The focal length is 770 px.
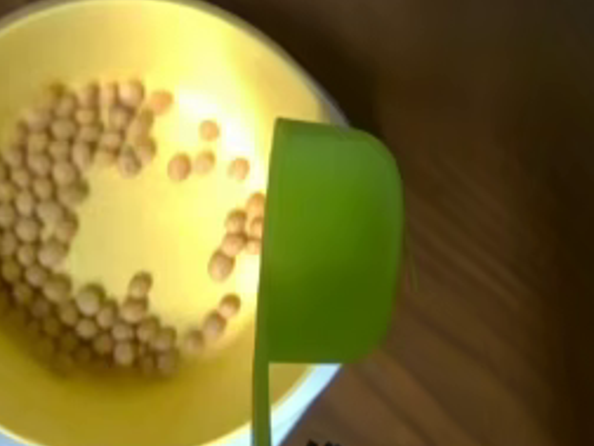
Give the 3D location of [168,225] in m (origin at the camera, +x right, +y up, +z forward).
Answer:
(-0.040, -0.001, 0.234)

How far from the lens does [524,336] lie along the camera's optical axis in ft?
1.05

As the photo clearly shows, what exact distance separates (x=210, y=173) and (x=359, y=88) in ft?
0.29

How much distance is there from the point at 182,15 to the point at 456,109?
147 mm

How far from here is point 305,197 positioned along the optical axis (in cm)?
12.7

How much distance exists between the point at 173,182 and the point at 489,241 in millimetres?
143

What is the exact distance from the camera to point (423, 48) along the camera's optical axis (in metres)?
0.31

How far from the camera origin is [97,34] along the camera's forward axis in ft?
0.67

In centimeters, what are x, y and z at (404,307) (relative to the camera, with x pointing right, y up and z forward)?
(4.2, -3.4, 30.5)

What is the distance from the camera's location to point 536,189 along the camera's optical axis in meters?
0.32

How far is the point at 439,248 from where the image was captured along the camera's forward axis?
1.015ft

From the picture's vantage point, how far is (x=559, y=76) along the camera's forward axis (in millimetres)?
326

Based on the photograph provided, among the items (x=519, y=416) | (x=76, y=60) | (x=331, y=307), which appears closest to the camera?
(x=331, y=307)

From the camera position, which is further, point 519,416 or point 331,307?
point 519,416

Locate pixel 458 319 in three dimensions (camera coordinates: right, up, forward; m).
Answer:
(0.064, -0.039, 0.312)

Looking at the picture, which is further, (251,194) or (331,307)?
(251,194)

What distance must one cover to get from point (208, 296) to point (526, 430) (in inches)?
6.41

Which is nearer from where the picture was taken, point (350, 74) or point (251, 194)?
point (251, 194)

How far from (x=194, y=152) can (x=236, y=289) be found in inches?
1.74

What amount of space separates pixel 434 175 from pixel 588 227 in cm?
7.4

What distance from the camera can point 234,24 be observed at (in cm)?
19.7

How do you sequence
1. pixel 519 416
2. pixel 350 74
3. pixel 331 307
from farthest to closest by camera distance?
pixel 519 416 > pixel 350 74 > pixel 331 307

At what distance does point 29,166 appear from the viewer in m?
0.22
